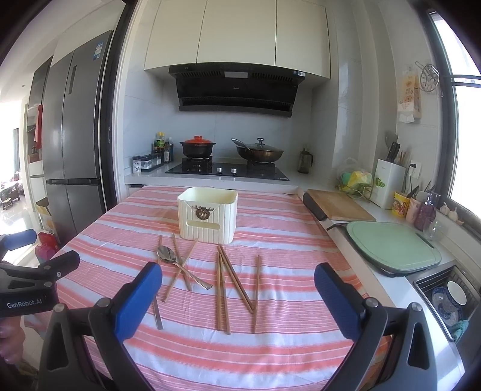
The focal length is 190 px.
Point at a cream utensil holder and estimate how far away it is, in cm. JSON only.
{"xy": [207, 210], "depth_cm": 47.8}
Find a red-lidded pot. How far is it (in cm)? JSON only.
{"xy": [197, 147], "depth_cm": 112.9}
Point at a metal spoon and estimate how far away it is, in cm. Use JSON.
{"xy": [166, 254], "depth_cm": 42.8}
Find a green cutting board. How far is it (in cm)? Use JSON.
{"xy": [393, 246], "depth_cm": 39.3}
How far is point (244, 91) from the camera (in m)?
1.130
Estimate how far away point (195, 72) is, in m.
0.948
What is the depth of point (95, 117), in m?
0.755
